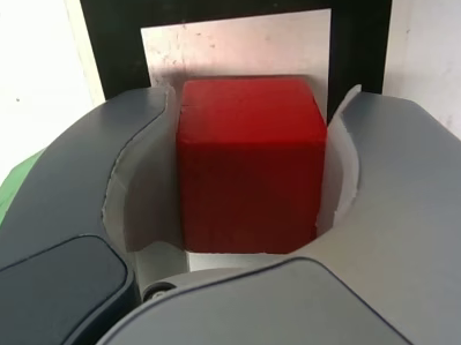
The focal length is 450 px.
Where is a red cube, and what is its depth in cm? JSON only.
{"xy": [251, 133], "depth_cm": 12.1}
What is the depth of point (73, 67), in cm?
16.1
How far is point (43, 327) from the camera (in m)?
0.062
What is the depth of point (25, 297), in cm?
6.7
